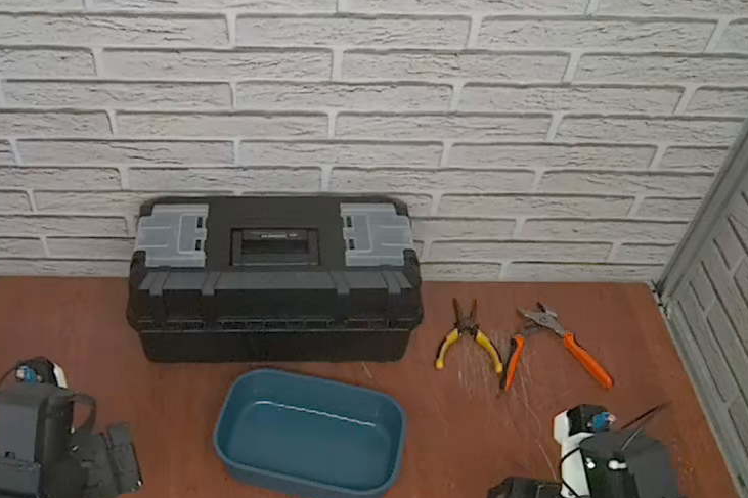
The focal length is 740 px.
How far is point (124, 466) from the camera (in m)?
0.720
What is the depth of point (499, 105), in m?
1.028
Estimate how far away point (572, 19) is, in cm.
92.9
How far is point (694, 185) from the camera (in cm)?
112.8
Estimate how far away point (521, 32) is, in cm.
94.4
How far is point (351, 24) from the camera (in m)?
0.938
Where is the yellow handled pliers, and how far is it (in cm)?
(459, 328), 116.1 cm
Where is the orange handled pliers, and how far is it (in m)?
(539, 317), 1.180 m
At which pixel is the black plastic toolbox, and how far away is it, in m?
(214, 278), 0.995 m
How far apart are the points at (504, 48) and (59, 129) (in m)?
0.616
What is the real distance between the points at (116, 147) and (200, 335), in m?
0.304
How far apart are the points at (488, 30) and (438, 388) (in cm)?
48.7
